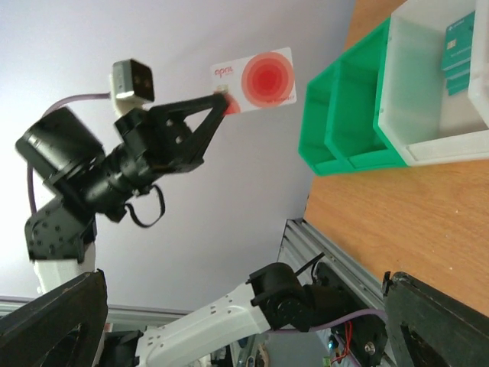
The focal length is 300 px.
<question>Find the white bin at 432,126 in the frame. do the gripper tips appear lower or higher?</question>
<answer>lower</answer>
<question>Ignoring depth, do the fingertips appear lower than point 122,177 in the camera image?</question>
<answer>yes</answer>
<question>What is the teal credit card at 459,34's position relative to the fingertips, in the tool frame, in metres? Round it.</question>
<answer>right by 0.24 m, then up by 0.08 m, then forward by 0.30 m</answer>
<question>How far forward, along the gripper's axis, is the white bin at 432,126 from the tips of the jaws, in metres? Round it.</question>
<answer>around 0.28 m</answer>
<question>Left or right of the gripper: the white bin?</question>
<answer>right</answer>
